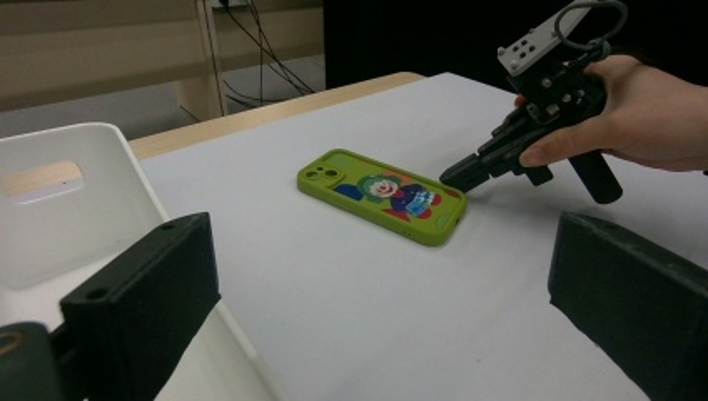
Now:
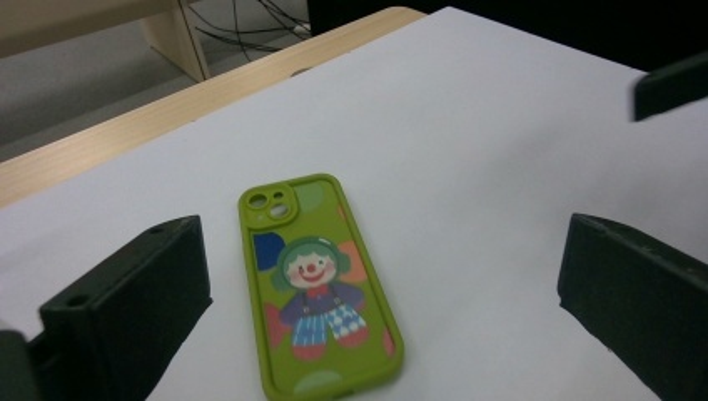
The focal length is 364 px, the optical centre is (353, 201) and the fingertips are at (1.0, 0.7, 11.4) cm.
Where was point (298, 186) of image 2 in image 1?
[326, 160]
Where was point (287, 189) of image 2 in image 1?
[322, 163]
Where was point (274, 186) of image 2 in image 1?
[313, 165]
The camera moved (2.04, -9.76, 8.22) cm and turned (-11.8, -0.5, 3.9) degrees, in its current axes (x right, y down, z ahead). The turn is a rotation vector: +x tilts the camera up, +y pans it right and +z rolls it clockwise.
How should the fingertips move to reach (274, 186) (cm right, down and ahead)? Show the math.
Match in image 1: (313, 165)
Lens distortion: small
Corrected for the turn = (313, 165) rotated by (11.8, 0.5, -3.9) degrees = (310, 90)
Shift in y = 90 - 186 = -96 px
Pixels from centre = 90 - 201 = -111 px
Depth = (focal length * move down - pixels from centre * move ahead) / shift = (364 * (-9.76) - (-111) * 8.22) / (-96) = (-3552.64 - (-912.42)) / (-96) = -2640.22 / (-96) = 27.5 cm
Right of the camera = (x - centre x) * depth / focal length = (274 - 353) * 27.5 / 364 = -6.0 cm
Down from the camera = (y - centre y) * depth / focal length = (186 - 201) * 27.5 / 364 = -1.1 cm
From the fingertips = (right, down, depth) - fingertips = (-6.0, -1.1, 27.5) - (1.0, 0.7, 11.4) = (-7.0, -1.8, 16.1) cm
If I closed now, would that point be between the fingertips? no
